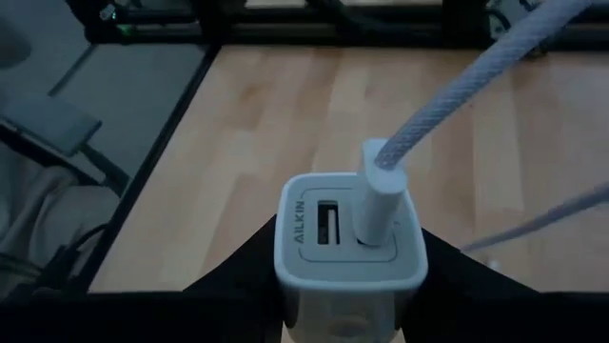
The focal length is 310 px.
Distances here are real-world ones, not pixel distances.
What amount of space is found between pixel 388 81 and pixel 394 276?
358 millimetres

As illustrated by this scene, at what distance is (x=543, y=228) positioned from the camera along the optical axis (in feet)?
0.883

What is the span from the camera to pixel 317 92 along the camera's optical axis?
15.55 inches

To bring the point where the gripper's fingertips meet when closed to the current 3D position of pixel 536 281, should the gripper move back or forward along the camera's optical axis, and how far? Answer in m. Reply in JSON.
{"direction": "forward", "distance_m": 0.141}

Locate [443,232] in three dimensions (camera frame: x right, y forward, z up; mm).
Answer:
(126, 283, -56)

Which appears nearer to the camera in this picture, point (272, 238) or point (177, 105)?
point (272, 238)

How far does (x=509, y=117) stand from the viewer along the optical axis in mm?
329

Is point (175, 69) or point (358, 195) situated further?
point (175, 69)

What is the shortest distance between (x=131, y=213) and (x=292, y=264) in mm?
355

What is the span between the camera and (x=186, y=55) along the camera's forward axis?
480 millimetres

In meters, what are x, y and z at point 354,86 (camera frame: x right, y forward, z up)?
(0.059, 0.390, 0.110)

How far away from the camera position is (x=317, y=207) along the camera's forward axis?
7.6 cm

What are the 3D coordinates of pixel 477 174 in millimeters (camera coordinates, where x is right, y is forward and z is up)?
(169, 304, -2)

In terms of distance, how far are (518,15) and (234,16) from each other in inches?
15.01

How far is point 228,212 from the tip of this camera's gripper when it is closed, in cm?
24.5

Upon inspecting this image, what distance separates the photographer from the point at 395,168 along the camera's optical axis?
6.4 cm

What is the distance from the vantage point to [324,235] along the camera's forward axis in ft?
0.228

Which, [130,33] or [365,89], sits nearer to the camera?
[365,89]

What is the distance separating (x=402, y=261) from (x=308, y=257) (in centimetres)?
2.0

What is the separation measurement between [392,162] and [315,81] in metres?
0.363

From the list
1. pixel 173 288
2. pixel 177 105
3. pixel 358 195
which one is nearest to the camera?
pixel 358 195

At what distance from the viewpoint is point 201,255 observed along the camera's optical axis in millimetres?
314

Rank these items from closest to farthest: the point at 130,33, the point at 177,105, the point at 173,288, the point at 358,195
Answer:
the point at 358,195 → the point at 173,288 → the point at 177,105 → the point at 130,33

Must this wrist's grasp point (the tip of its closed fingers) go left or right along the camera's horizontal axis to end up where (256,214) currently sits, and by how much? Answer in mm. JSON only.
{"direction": "left", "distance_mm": 65}

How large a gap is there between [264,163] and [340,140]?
0.302 feet

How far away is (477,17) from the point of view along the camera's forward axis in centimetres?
37.0

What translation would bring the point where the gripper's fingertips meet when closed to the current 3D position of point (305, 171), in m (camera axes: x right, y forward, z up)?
(-0.013, 0.232, 0.020)
